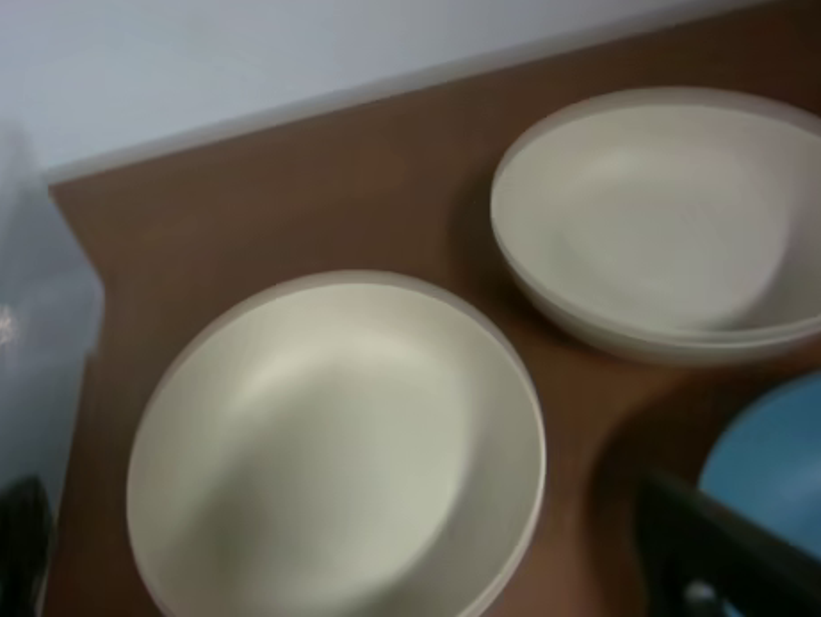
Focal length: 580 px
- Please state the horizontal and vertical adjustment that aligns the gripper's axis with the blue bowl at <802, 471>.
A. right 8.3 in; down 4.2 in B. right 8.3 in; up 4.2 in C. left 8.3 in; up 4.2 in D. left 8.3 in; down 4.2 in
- A. right 8.3 in; down 4.2 in
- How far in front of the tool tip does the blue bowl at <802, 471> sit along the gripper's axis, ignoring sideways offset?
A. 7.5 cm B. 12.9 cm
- B. 12.9 cm
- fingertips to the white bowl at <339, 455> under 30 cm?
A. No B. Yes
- B. Yes
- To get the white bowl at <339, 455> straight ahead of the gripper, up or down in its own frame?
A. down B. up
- A. down
